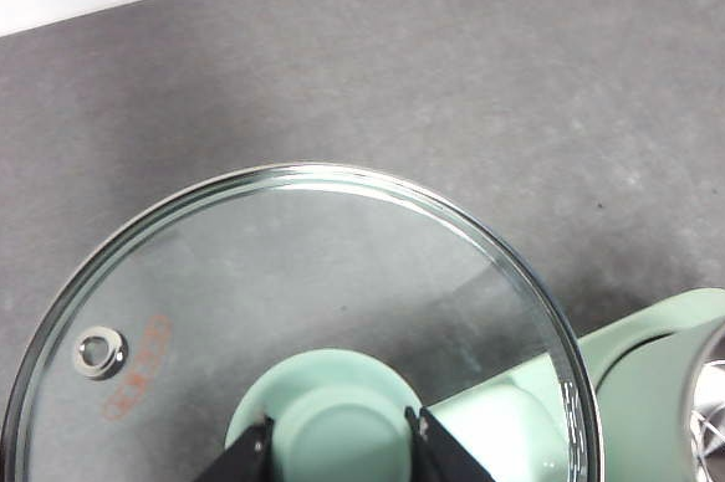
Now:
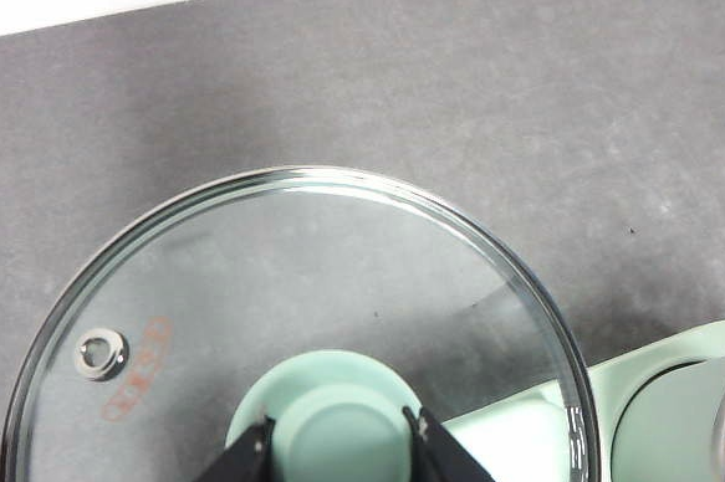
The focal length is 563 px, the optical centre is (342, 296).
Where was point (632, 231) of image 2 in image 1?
[600, 206]
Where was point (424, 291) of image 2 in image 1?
[391, 281]
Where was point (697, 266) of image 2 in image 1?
[668, 236]
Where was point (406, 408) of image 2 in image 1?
on the gripper
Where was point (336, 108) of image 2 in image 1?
[290, 101]
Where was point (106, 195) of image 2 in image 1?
[59, 207]
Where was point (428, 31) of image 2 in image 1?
[380, 16]
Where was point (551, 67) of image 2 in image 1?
[508, 44]
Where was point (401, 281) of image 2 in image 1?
[367, 273]
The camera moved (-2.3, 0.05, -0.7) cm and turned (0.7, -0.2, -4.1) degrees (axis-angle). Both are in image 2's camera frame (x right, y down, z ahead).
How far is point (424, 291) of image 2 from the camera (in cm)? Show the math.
Same point in image 1: (391, 281)
Lens distortion: small
Corrected for the turn = (391, 281) rotated by (-0.7, 0.2, 4.1) degrees = (394, 291)
Disparity in x = 394 - 424 = -30 px
Pixels from centre = 394 - 342 = 52 px
Depth = (focal length * move right - pixels from centre * move ahead) / disparity = (563 * (-2.3) - 52 * (-0.7)) / (-30) = (-1294.9 - (-36.4)) / (-30) = -1258.5 / (-30) = 42.0 cm
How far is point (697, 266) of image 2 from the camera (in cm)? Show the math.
Same point in image 1: (668, 236)
Lens distortion: small
Corrected for the turn = (668, 236) rotated by (-0.7, 0.2, 4.1) degrees = (674, 266)
Disparity in x = 674 - 697 = -23 px
Pixels from centre = 674 - 342 = 332 px
Depth = (focal length * move right - pixels from centre * move ahead) / disparity = (563 * (-2.3) - 332 * (-0.7)) / (-23) = (-1294.9 - (-232.4)) / (-23) = -1062.5 / (-23) = 46.2 cm
